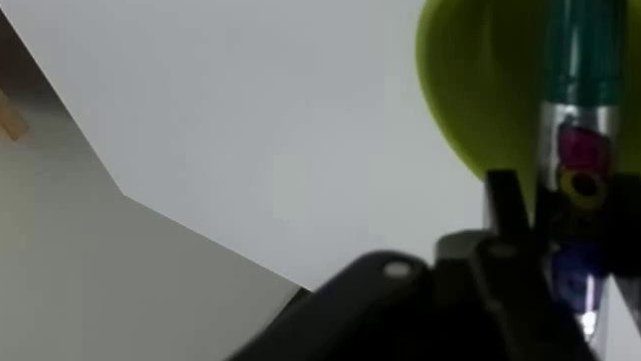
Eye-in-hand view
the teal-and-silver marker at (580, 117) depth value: 0.146 m
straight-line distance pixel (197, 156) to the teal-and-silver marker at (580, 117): 0.459 m
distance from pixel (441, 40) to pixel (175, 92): 0.378 m
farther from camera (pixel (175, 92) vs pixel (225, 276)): pixel (225, 276)
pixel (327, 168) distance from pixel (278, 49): 0.093 m
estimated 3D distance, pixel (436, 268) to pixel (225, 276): 0.955 m
